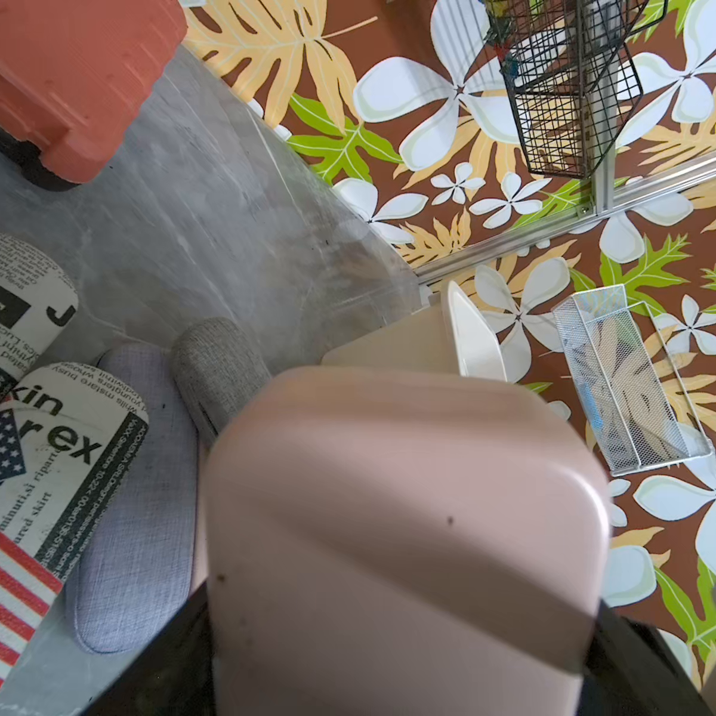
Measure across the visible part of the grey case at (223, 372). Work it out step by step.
Actual span ≈ 5.4 cm
Opposite edges: (183, 399), (254, 353)
Apparent span = √((254 − 183)² + (399 − 353)²) = 85 px
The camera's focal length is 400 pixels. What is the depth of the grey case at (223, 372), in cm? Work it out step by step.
Distance = focal length × actual span / apparent span = 400 × 5.4 / 85 = 25.4 cm
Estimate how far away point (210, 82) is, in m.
0.416
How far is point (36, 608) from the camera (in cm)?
16.8
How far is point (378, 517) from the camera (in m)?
0.067
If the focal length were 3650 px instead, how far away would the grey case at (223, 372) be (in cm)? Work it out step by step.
Distance = focal length × actual span / apparent span = 3650 × 5.4 / 85 = 231.9 cm
